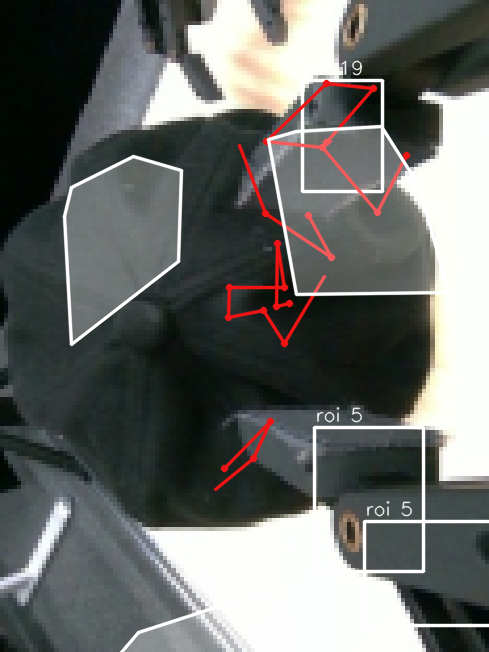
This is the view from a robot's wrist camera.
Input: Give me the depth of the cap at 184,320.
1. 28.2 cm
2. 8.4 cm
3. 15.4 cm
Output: 3. 15.4 cm
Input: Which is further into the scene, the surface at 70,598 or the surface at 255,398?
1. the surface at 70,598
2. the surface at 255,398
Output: 1. the surface at 70,598
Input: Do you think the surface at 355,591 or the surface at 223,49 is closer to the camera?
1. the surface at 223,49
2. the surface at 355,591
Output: 2. the surface at 355,591
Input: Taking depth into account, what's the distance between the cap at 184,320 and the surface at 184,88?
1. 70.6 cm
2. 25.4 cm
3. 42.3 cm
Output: 3. 42.3 cm
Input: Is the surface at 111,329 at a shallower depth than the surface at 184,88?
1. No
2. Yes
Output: 2. Yes
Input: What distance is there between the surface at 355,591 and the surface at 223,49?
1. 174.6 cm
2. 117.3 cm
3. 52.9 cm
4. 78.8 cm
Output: 3. 52.9 cm
